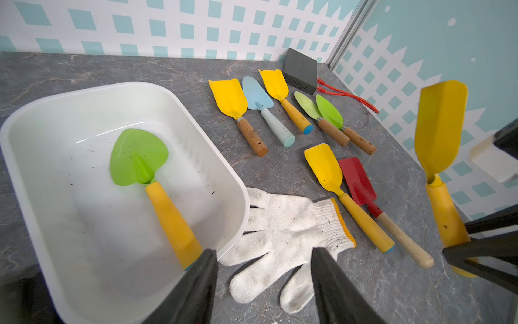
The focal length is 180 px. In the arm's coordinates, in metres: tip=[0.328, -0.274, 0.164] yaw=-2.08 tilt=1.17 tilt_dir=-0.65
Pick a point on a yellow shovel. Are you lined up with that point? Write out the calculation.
Yellow shovel: at (443, 99)
Where the gripper would land if lowered straight down: (222, 288)
Error right in the image ≈ 0.163 m
Error up in the image ≈ 0.126 m
Image right, in the arm's axes = (cos(yaw), sin(yaw)) = (cos(-2.08), sin(-2.08)) = (-0.487, -0.873)
Image up, in the arm's axes = (-sin(yaw), cos(yaw)) = (0.873, -0.487)
Move = error right × image right + error up × image up = 0.163 × (-0.487, -0.873) + 0.126 × (0.873, -0.487) = (0.031, -0.204) m
New position = tip + move = (0.328, -0.274) + (0.031, -0.204) = (0.359, -0.478) m
Length of the move = √(0.031² + (-0.204)²) = 0.206 m
Lined up (within 0.02 m)? 0.206 ≥ 0.02, so no
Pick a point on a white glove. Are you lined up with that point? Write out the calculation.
White glove: at (292, 224)
Where the gripper would land if lowered straight down: (222, 288)
Error right in the image ≈ 0.094 m
Error up in the image ≈ 0.076 m
Image right, in the arm's axes = (cos(yaw), sin(yaw)) = (cos(-2.08), sin(-2.08)) = (-0.487, -0.873)
Image up, in the arm's axes = (-sin(yaw), cos(yaw)) = (0.873, -0.487)
Move = error right × image right + error up × image up = 0.094 × (-0.487, -0.873) + 0.076 × (0.873, -0.487) = (0.021, -0.119) m
New position = tip + move = (0.328, -0.274) + (0.021, -0.119) = (0.349, -0.393) m
Length of the move = √(0.021² + (-0.119)²) = 0.121 m
Lined up (within 0.02 m)? 0.121 ≥ 0.02, so no
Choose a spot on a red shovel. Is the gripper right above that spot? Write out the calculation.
Red shovel: at (358, 184)
Where the gripper would land if lowered straight down: (222, 288)
Error right in the image ≈ 0.256 m
Error up in the image ≈ 0.171 m
Image right, in the arm's axes = (cos(yaw), sin(yaw)) = (cos(-2.08), sin(-2.08)) = (-0.487, -0.873)
Image up, in the arm's axes = (-sin(yaw), cos(yaw)) = (0.873, -0.487)
Move = error right × image right + error up × image up = 0.256 × (-0.487, -0.873) + 0.171 × (0.873, -0.487) = (0.025, -0.307) m
New position = tip + move = (0.328, -0.274) + (0.025, -0.307) = (0.353, -0.581) m
Length of the move = √(0.025² + (-0.307)²) = 0.308 m
Lined up (within 0.02 m)? 0.308 ≥ 0.02, so no
